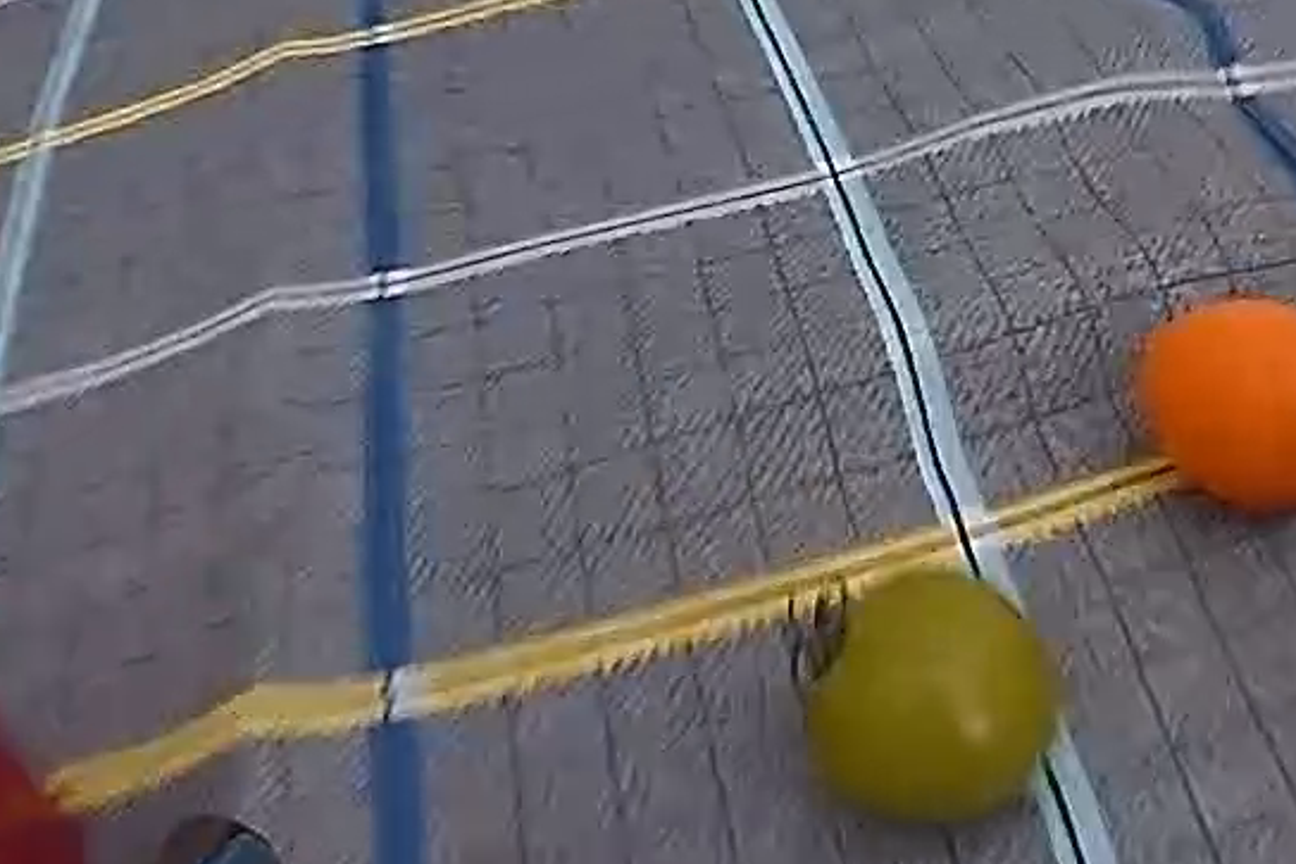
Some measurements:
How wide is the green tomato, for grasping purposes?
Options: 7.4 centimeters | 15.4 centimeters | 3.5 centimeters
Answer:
3.5 centimeters
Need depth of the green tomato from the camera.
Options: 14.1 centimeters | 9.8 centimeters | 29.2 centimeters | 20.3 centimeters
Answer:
20.3 centimeters
